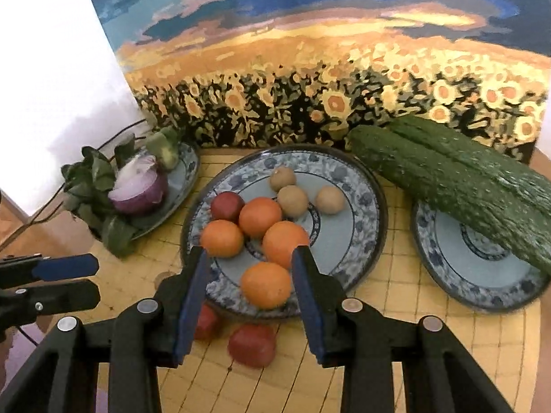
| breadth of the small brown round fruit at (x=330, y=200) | 2.5 cm. |
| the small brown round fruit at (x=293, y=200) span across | 2.4 cm. |
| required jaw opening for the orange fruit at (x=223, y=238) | 3.5 cm. |
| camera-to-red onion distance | 25.9 cm. |
